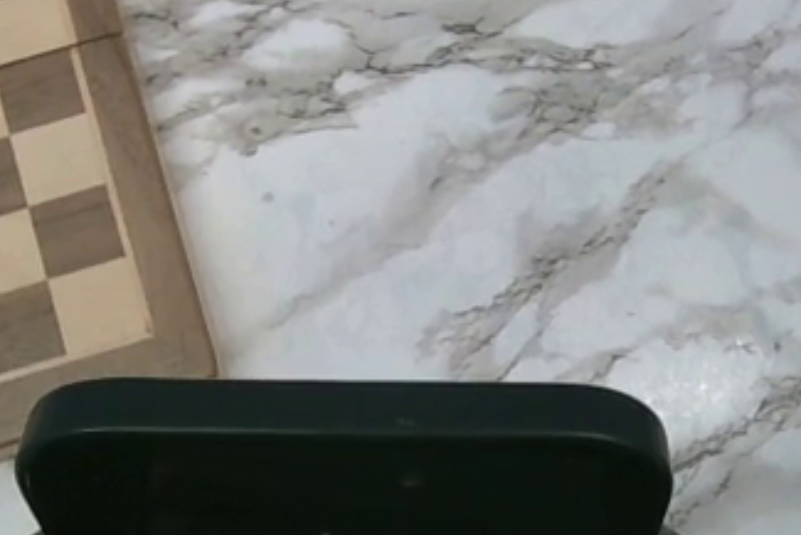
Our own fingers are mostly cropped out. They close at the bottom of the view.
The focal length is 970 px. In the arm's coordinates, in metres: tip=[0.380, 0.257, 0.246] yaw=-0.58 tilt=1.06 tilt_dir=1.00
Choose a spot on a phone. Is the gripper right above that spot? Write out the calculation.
Phone: pixel (346, 516)
Where the gripper would land: (361, 527)
Offset right in the picture: about 0.001 m
Offset up in the picture: about -0.001 m
Picture right, in the arm's axes = (cos(yaw), sin(yaw)) = (cos(-0.58), sin(-0.58)) = (0.836, -0.548)
Picture up, in the arm's axes = (-sin(yaw), cos(yaw)) = (0.548, 0.836)
Move = offset right * picture right + offset up * picture up = 0.001 * (0.836, -0.548) + (-0.001) * (0.548, 0.836) = (0.000, -0.001) m
Goal = tip + move = (0.380, 0.257) + (0.000, -0.001) = (0.380, 0.256) m
Distance to move = sqrt(0.000^2 + (-0.001)^2) = 0.001 m
Lined up (within 0.02 m)? 0.001 < 0.02, so yes
